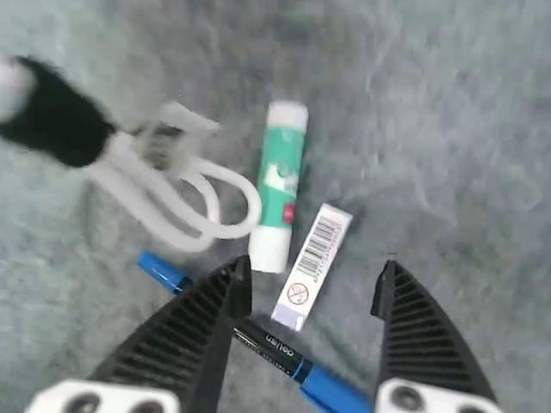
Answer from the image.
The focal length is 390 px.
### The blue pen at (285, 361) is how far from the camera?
18.3 cm

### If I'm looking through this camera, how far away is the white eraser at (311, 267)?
17.9 cm

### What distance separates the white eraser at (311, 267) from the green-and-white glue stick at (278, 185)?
4.1 cm

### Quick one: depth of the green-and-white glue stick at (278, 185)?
18.1 cm

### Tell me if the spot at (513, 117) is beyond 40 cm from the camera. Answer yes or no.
no

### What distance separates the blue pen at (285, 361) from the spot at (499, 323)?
10.1 cm

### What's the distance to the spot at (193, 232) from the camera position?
19.5 cm

